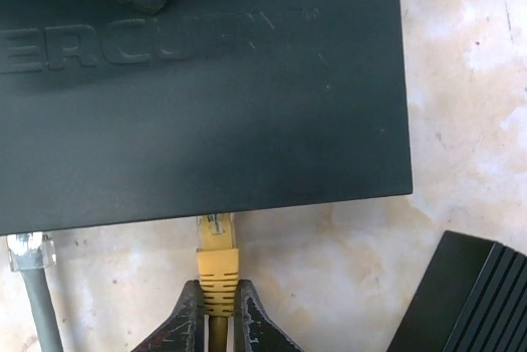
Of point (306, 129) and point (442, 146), point (306, 129) is higher.
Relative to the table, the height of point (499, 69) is 0.0 cm.
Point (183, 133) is 2.5 cm above the table.
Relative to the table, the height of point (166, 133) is 2.5 cm.
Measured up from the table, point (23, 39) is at 2.5 cm.
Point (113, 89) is 2.5 cm above the table.
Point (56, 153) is 2.5 cm above the table.
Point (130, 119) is 2.5 cm above the table.
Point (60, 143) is 2.5 cm above the table.
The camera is 15.0 cm above the table.
